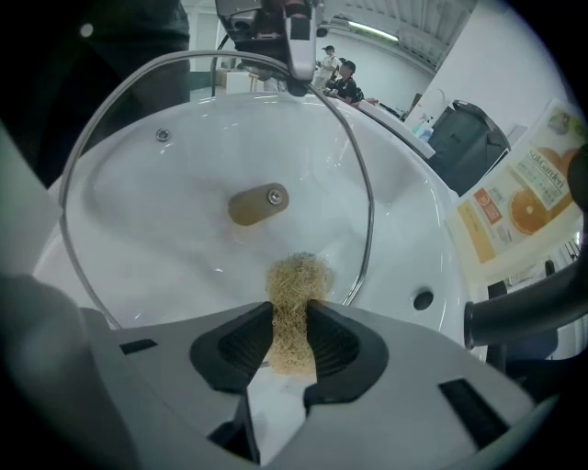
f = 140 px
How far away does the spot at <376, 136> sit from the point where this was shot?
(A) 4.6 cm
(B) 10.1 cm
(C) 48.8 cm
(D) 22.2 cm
(D)
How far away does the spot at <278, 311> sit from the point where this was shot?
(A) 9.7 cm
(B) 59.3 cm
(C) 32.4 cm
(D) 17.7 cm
(A)
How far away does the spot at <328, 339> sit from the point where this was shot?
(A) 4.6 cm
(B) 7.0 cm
(B)
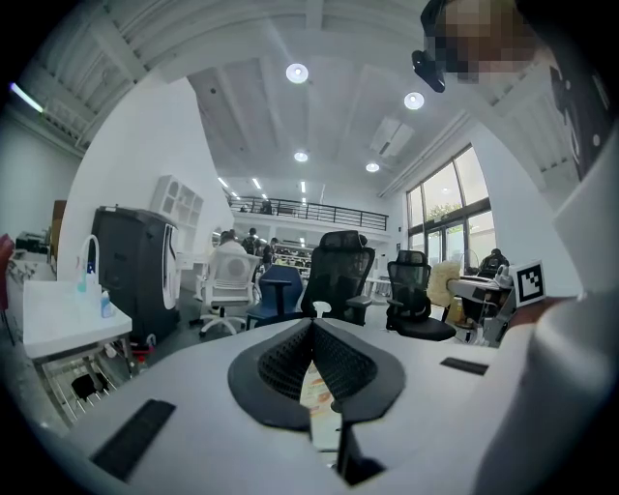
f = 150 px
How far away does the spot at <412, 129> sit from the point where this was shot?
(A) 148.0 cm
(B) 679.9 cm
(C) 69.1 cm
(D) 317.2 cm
(D)
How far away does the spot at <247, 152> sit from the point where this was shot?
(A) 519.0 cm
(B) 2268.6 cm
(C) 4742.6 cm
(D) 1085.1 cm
(A)
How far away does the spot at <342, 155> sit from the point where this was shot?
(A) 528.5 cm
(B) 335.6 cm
(A)
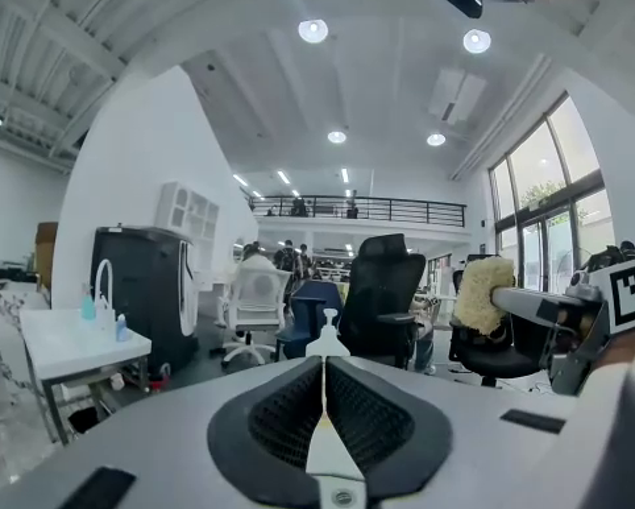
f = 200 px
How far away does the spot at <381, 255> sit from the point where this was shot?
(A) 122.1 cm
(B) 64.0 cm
(A)
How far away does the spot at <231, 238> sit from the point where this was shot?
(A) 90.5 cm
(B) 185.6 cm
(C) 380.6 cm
(C)
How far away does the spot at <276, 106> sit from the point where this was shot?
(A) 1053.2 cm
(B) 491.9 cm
(B)
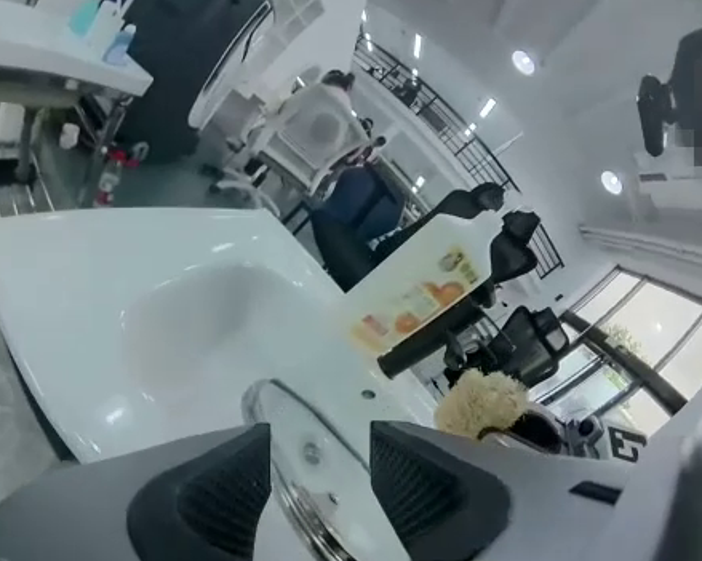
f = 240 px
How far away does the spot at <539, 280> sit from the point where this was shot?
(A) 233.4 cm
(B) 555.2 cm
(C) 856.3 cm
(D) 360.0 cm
(B)
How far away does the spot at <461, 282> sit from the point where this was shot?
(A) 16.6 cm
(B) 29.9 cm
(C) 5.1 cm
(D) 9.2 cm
(B)
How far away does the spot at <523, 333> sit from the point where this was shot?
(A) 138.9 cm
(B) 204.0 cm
(A)
